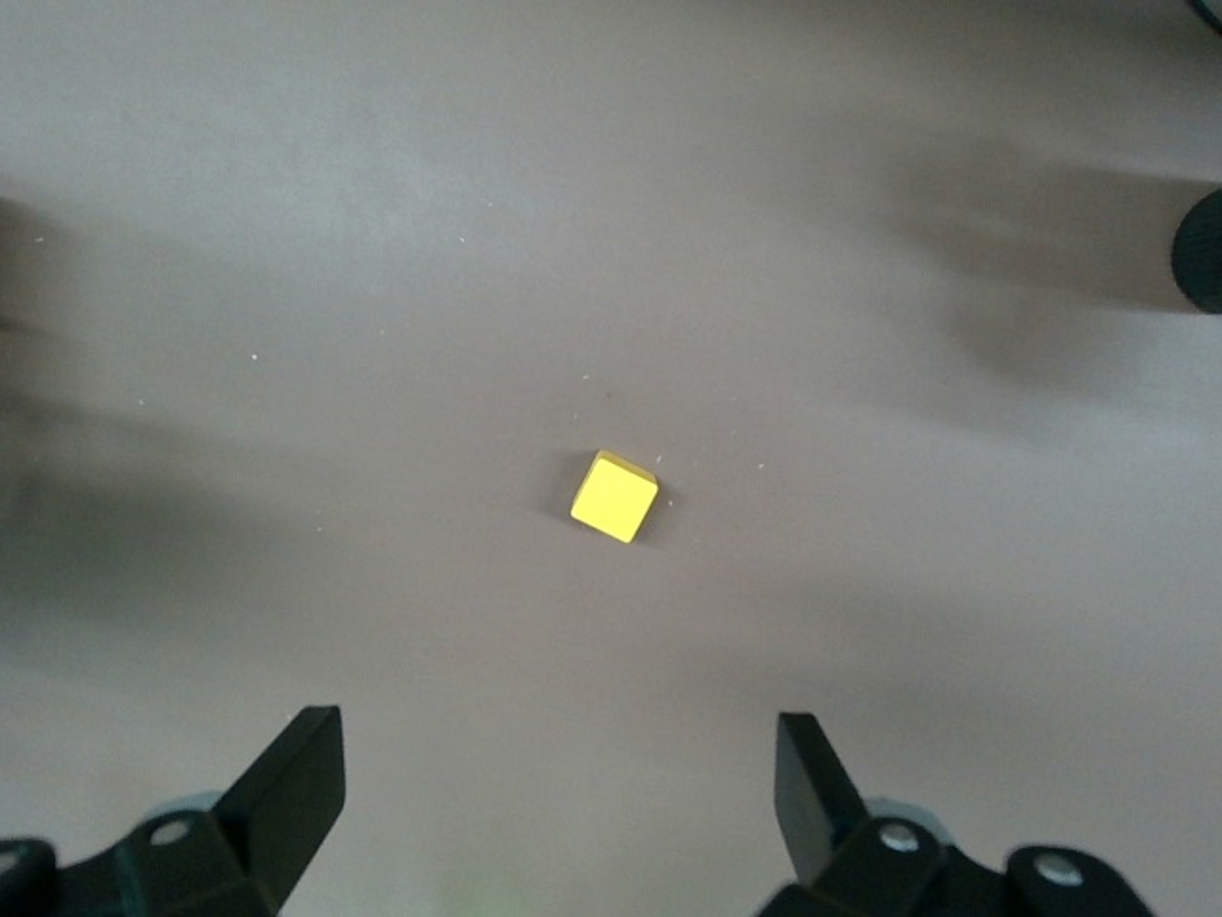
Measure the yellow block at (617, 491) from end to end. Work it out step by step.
True size ≈ 5.4 cm
Opposite edges: (598, 530), (631, 465)
Size in the image = sqrt((631 - 598)^2 + (530 - 465)^2) = 73 px
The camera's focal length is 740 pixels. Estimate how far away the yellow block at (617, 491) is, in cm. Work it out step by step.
Distance from the camera = focal length * true size / size in the image = 740 * 5.4 / 73 = 54.7 cm
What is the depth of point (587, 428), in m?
0.59
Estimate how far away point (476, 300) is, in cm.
57.9
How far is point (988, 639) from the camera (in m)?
0.61
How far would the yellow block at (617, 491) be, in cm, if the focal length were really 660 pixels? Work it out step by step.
Distance from the camera = focal length * true size / size in the image = 660 * 5.4 / 73 = 48.8 cm
